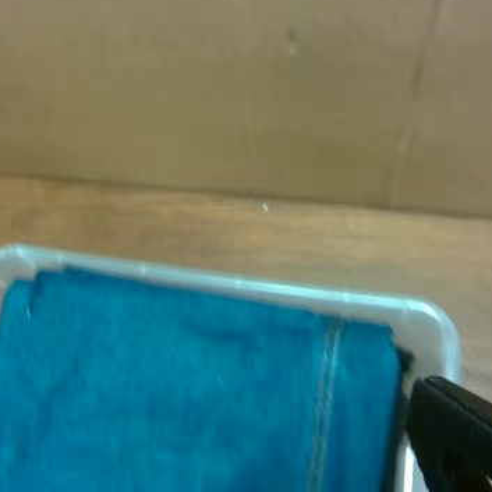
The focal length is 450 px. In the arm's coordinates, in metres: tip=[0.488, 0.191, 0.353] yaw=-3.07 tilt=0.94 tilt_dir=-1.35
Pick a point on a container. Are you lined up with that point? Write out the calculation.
Container: pixel (425, 333)
Going straight down, the gripper lands at: (267, 458)
Error right in the image ≈ 0.112 m
Error up in the image ≈ 0.077 m
Image right, in the arm's axes = (cos(yaw), sin(yaw)) = (cos(-3.07), sin(-3.07)) = (-0.997, -0.072)
Image up, in the arm's axes = (-sin(yaw), cos(yaw)) = (0.072, -0.997)
Move = error right × image right + error up × image up = 0.112 × (-0.997, -0.072) + 0.077 × (0.072, -0.997) = (-0.106, -0.085) m
Goal = tip + move = (0.488, 0.191) + (-0.106, -0.085) = (0.382, 0.106) m
Distance to move = √((-0.106)² + (-0.085)²) = 0.136 m
Lined up (within 0.02 m)? 0.136 ≥ 0.02, so no
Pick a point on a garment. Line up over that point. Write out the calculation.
Garment: pixel (167, 388)
Going straight down, the gripper lands at: (267, 458)
Error right in the image ≈ -0.071 m
Error up in the image ≈ 0.047 m
Image right, in the arm's axes = (cos(yaw), sin(yaw)) = (cos(-3.07), sin(-3.07)) = (-0.997, -0.072)
Image up, in the arm's axes = (-sin(yaw), cos(yaw)) = (0.072, -0.997)
Move = error right × image right + error up × image up = -0.071 × (-0.997, -0.072) + 0.047 × (0.072, -0.997) = (0.074, -0.042) m
Goal = tip + move = (0.488, 0.191) + (0.074, -0.042) = (0.562, 0.149) m
Distance to move = √(0.074² + (-0.042)²) = 0.085 m
Already lined up (within 0.02 m)? 0.085 ≥ 0.02, so no
